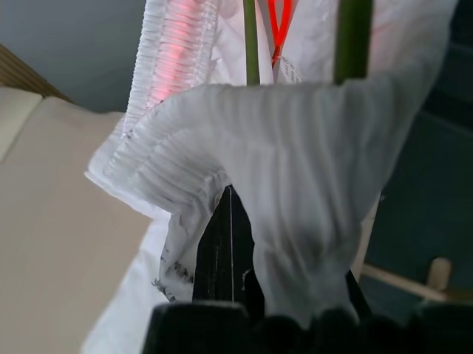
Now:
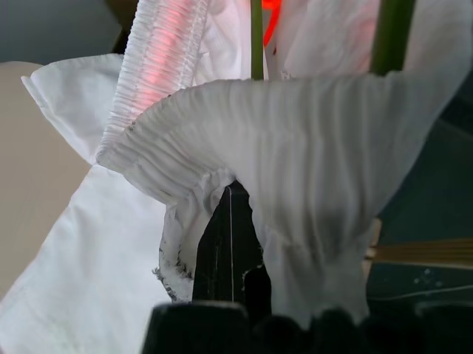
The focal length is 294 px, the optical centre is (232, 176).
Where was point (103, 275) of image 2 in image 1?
hidden
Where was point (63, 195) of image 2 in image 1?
[134, 245]
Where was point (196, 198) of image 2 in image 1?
moved
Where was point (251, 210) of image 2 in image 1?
moved
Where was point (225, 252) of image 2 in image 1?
on the gripper
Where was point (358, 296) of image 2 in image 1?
on the gripper
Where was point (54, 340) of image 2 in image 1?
out of view
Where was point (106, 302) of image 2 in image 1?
hidden
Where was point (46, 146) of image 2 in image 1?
[120, 203]
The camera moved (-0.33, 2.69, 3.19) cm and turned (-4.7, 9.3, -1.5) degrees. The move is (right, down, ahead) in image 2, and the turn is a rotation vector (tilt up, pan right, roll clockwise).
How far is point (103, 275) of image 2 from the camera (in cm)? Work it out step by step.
Same point in image 1: hidden, so can't triangulate
Depth by eye ≈ 21.7 cm
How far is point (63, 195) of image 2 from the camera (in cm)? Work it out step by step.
Same point in image 1: (134, 245)
Lens distortion: small
Without the rotation = (134, 245) rotated by (4.7, -9.3, 1.5) degrees = (78, 221)
Shift in y = 221 - 195 = 26 px
Pixels from centre = 221 - 176 = 45 px
Depth = (focal length · move down - pixels from centre · move ahead) / shift = (294 · 2.69 - 45 · 3.19) / 26 = (790.86 - 143.55) / 26 = 647.31 / 26 = 24.9 cm
